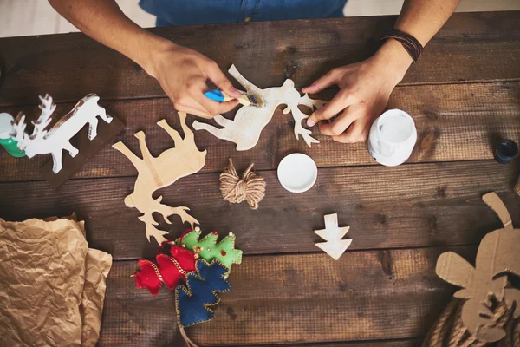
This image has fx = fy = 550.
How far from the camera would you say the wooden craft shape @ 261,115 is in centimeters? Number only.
86.7
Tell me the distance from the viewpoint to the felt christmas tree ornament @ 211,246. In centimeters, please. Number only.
81.2
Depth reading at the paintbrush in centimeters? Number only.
81.9
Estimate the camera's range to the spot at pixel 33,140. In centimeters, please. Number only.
79.0
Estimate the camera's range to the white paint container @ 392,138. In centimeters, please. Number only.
76.4
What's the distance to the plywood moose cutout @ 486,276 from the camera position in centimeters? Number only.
77.6
